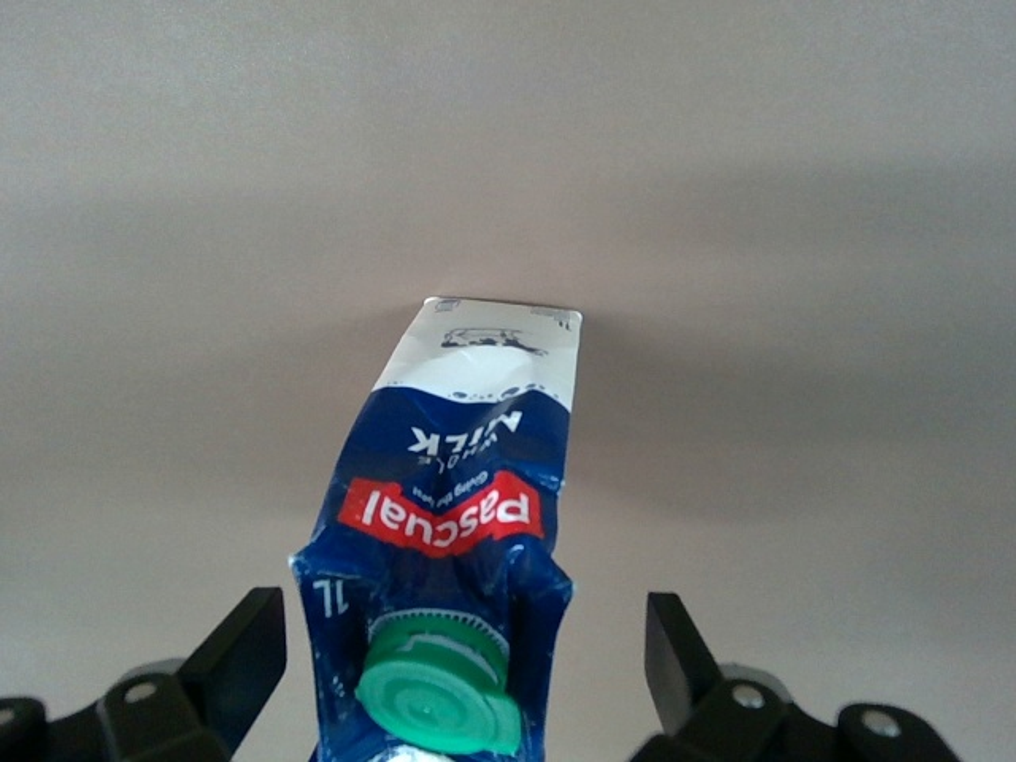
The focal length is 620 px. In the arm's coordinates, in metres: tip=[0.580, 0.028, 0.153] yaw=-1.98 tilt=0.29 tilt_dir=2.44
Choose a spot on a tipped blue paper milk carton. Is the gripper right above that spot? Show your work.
Tipped blue paper milk carton: at (450, 526)
Where the gripper would land: (471, 607)
Gap right in the picture ≈ -0.003 m
Gap up in the picture ≈ 0.028 m
Picture right, in the arm's axes = (cos(yaw), sin(yaw)) = (cos(-1.98), sin(-1.98)) = (-0.398, -0.917)
Picture up, in the arm's axes = (-sin(yaw), cos(yaw)) = (0.917, -0.398)
Move = gap right × picture right + gap up × picture up = -0.003 × (-0.398, -0.917) + 0.028 × (0.917, -0.398) = (0.027, -0.008) m
Goal = tip + move = (0.580, 0.028) + (0.027, -0.008) = (0.607, 0.020) m
Distance to move = √(0.027² + (-0.008)²) = 0.028 m
Lined up (within 0.02 m)? 0.028 ≥ 0.02, so no
